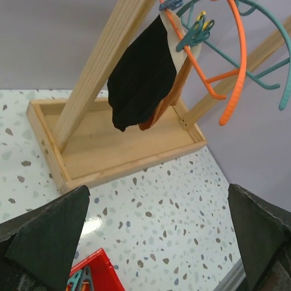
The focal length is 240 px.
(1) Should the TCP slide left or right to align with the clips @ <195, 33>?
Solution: right
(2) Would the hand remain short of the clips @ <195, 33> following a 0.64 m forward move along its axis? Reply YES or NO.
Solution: NO
